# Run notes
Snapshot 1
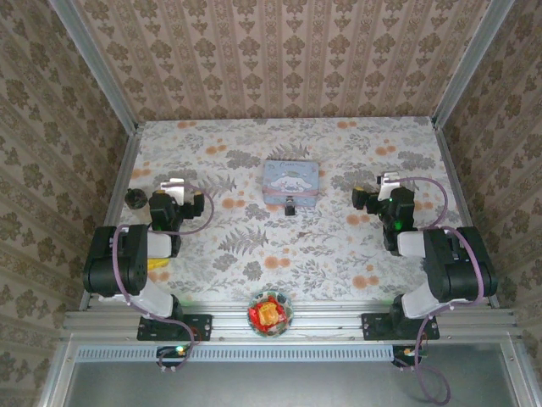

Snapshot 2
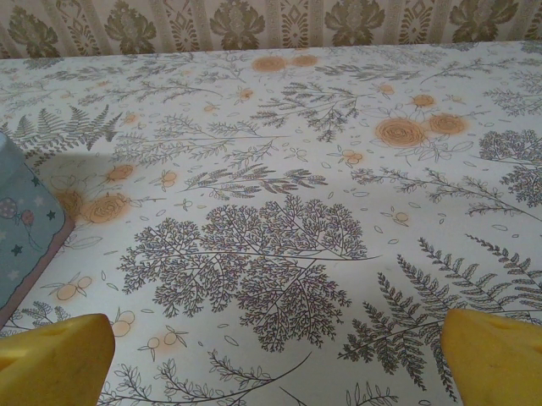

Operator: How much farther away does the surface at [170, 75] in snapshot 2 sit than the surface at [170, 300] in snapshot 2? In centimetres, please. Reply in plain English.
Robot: 19.0 centimeters behind.
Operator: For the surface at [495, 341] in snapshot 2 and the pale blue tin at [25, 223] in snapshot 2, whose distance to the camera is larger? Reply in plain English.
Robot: The pale blue tin at [25, 223] in snapshot 2 is the more distant one.
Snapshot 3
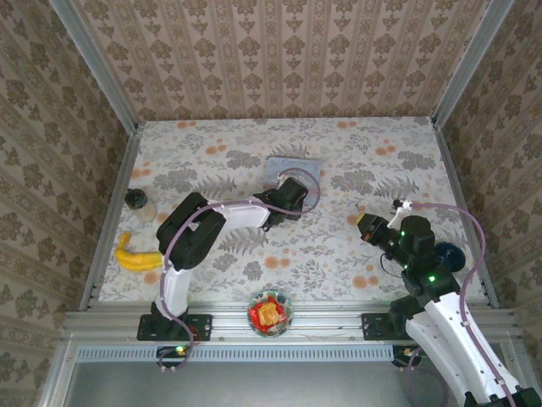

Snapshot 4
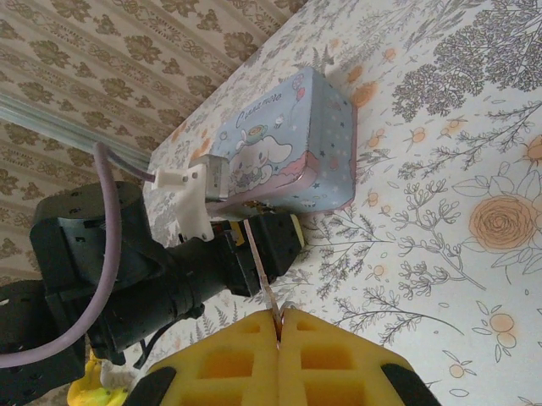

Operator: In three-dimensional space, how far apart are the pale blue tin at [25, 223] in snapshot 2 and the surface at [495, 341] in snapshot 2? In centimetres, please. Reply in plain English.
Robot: The distance is about 23.2 centimeters.
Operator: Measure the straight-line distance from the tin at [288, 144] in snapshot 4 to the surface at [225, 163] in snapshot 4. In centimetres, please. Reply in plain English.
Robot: Estimated: 6.1 centimeters.
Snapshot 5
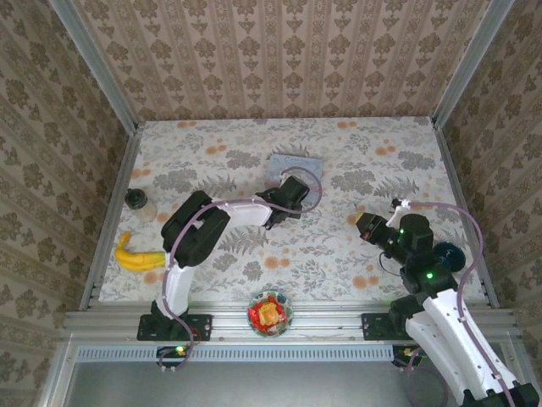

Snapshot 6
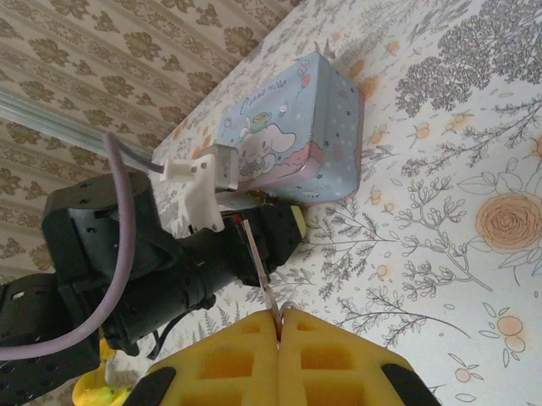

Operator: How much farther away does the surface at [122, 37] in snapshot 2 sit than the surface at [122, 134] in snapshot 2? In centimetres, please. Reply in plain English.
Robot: by 12.4 centimeters
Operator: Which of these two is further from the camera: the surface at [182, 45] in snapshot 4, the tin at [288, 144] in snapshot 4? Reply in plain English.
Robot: Probably the surface at [182, 45] in snapshot 4.
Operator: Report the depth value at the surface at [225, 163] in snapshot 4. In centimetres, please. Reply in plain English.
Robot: Around 31.0 centimeters.
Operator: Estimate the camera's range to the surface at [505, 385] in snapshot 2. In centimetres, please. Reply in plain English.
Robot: That's 7.0 centimeters.
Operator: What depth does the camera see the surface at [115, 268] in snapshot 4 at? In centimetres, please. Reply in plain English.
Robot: 18.4 centimeters from the camera.
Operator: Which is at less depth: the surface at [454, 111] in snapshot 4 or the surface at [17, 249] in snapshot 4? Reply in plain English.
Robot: The surface at [454, 111] in snapshot 4.
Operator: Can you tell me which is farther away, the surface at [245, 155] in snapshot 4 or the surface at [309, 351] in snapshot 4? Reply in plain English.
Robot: The surface at [245, 155] in snapshot 4 sits farther back.
